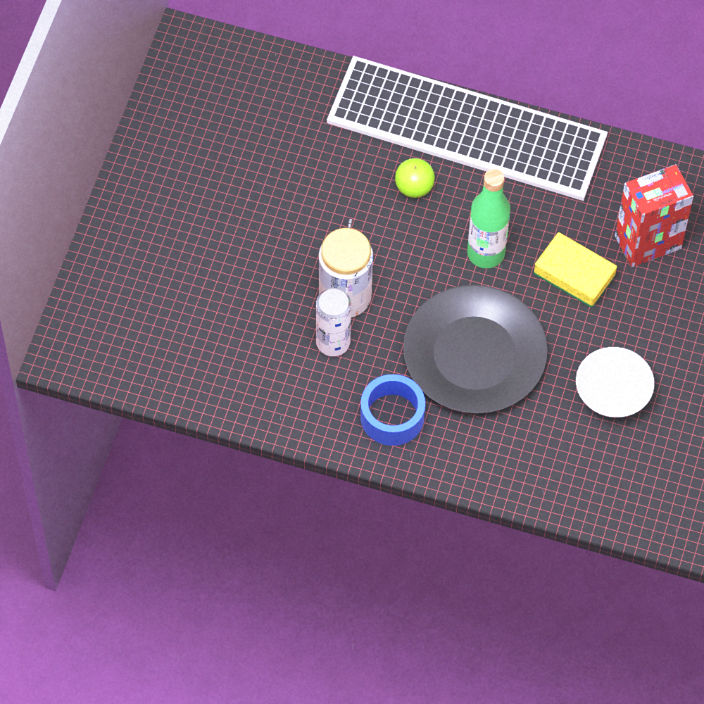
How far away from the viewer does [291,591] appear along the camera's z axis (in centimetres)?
523.1

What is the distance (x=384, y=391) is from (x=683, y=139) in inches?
56.19

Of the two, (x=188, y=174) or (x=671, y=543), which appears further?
(x=188, y=174)

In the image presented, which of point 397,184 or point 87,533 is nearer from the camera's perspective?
point 397,184

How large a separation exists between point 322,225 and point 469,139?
0.918 feet

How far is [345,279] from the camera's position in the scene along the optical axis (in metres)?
4.425

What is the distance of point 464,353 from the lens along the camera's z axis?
4512mm

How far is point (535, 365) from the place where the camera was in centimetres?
449.2

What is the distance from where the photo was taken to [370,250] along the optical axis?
174.19 inches

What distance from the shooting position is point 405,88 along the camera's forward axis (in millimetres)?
4716

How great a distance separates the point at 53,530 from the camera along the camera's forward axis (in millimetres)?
5065

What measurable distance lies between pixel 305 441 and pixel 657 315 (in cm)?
59.1

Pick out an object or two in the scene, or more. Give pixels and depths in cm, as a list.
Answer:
- box (653, 215): 446.0 cm
- bottle (489, 222): 446.0 cm

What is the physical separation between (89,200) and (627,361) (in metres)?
0.893

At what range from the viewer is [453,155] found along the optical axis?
15.298ft

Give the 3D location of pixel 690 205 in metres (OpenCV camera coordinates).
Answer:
(0.522, -0.225, 4.484)

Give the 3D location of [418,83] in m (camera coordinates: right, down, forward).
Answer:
(0.108, -0.436, 4.721)

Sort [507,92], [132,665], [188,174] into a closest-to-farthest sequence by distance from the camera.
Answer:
[188,174]
[132,665]
[507,92]
